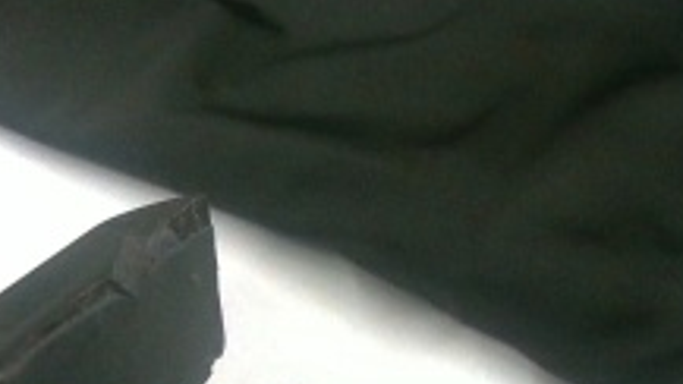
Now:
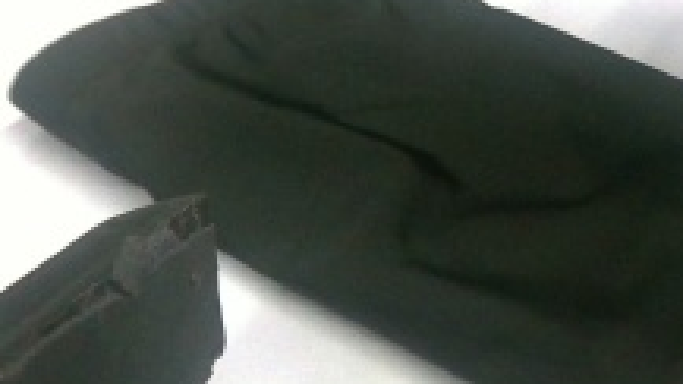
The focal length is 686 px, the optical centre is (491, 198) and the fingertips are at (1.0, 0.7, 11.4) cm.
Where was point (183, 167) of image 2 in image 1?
out of view
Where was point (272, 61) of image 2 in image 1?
out of view
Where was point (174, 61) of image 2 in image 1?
out of view
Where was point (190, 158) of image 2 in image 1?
out of view
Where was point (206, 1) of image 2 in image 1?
out of view
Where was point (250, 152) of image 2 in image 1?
[22, 10]
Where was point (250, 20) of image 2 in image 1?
out of view
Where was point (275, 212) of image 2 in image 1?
[49, 70]
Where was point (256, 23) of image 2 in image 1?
out of view
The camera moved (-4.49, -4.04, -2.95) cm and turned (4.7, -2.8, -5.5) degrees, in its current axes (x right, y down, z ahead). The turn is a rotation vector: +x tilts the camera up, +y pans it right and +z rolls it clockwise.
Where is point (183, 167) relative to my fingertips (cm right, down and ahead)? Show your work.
Same point in image 1: out of view, so can't triangulate
Estimated depth ~ 26.4 cm
Right of the camera = (x - centre x) * depth / focal length = (183 - 491) * 26.4 / 686 = -11.9 cm
Down from the camera = (y - centre y) * depth / focal length = (167 - 198) * 26.4 / 686 = -1.2 cm
Offset = (right, down, depth) - fingertips = (-11.9, -1.2, 26.4) - (1.0, 0.7, 11.4) = (-12.9, -1.9, 15.0) cm
Would closing now pinch that exact spot? no
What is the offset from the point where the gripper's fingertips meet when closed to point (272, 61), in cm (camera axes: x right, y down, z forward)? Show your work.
Same point in image 1: out of view, so can't triangulate
Estimated depth ~ 30.5 cm
Right of the camera = (x - centre x) * depth / focal length = (272 - 491) * 30.5 / 686 = -9.7 cm
Down from the camera = (y - centre y) * depth / focal length = (61 - 198) * 30.5 / 686 = -6.1 cm
Offset = (right, down, depth) - fingertips = (-9.7, -6.1, 30.5) - (1.0, 0.7, 11.4) = (-10.7, -6.8, 19.1) cm
Would closing now pinch that exact spot? no
